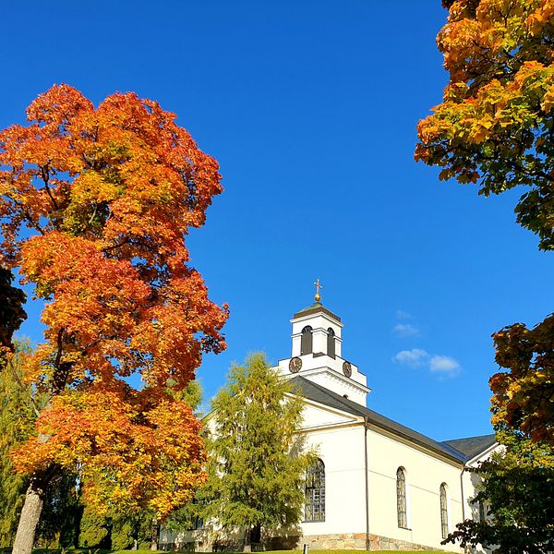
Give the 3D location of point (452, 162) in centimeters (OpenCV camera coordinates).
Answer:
(225, -147, 733)

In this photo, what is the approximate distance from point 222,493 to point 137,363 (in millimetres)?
16266

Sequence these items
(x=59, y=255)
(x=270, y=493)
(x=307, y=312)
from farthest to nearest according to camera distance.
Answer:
(x=307, y=312)
(x=270, y=493)
(x=59, y=255)

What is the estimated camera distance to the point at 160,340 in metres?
11.8

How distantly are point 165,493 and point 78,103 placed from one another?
9.31 meters

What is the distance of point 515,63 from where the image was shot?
269 inches

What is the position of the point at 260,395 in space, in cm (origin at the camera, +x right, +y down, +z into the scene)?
(-80, 585, 2828)

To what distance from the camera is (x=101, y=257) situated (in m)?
11.9

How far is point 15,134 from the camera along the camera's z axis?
13375mm

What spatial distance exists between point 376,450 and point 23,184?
22340mm

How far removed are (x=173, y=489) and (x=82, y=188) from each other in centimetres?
685

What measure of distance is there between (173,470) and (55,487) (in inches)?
923

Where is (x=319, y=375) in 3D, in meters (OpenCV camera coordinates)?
(3.08, 7.06, 41.19)

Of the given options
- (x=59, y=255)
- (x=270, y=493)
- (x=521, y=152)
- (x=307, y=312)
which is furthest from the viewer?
(x=307, y=312)

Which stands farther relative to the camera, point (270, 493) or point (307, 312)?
point (307, 312)

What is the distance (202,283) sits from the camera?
45.2 feet

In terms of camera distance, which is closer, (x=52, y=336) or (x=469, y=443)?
(x=52, y=336)

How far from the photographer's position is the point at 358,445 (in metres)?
28.7

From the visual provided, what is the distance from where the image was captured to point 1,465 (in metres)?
25.0

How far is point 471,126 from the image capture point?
6316mm

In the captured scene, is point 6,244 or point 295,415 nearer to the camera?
point 6,244

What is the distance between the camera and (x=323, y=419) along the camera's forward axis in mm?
30625

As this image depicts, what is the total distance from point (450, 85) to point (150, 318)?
786cm
